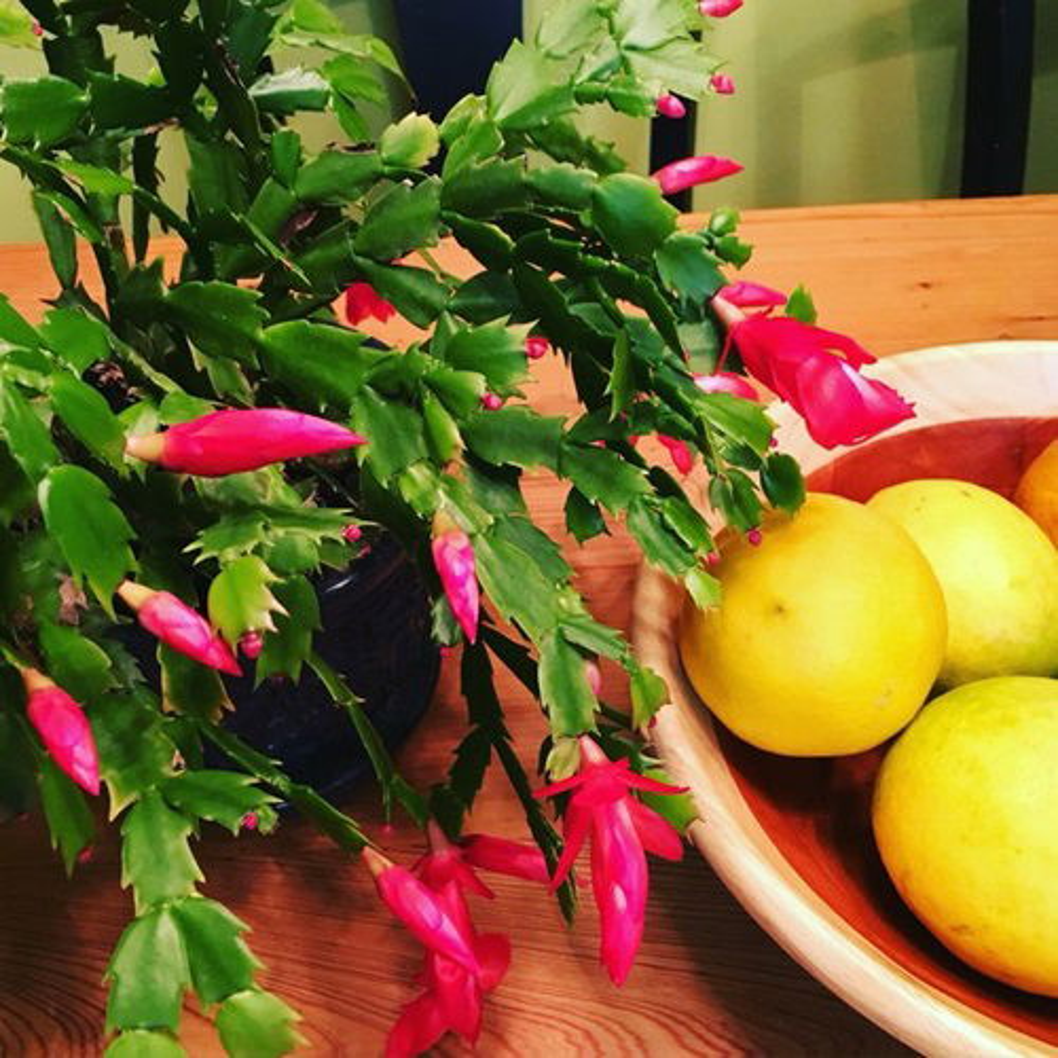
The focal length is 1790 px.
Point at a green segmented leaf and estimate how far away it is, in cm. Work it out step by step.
Pixel: (87, 530)
Edges: (58, 466), (113, 612)
Span in pixels = sqrt((113 - 58)^2 + (612 - 466)^2) = 156 px
True span ≈ 3.8 cm
Depth = focal length * true span / span in pixels = 1790 * 3.8 / 156 = 43.6 cm
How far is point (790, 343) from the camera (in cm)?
50.3
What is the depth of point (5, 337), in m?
0.454
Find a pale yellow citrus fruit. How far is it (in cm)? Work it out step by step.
Pixel: (817, 631)
Edges: (722, 720), (915, 546)
Span in pixels = sqrt((915 - 722)^2 + (720 - 546)^2) = 260 px
True span ≈ 7.9 cm
Depth = focal length * true span / span in pixels = 1790 * 7.9 / 260 = 54.4 cm
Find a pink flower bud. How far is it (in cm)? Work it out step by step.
Pixel: (240, 441)
Edges: (125, 449), (358, 434)
Span in pixels = sqrt((358 - 125)^2 + (449 - 434)^2) = 233 px
True span ≈ 5.8 cm
Depth = focal length * true span / span in pixels = 1790 * 5.8 / 233 = 44.6 cm
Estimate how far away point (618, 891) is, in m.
0.471
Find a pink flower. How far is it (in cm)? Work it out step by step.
Pixel: (614, 847)
Edges: (591, 739), (627, 976)
Span in pixels = sqrt((627 - 591)^2 + (976 - 739)^2) = 240 px
True span ≈ 6.4 cm
Depth = focal length * true span / span in pixels = 1790 * 6.4 / 240 = 47.7 cm
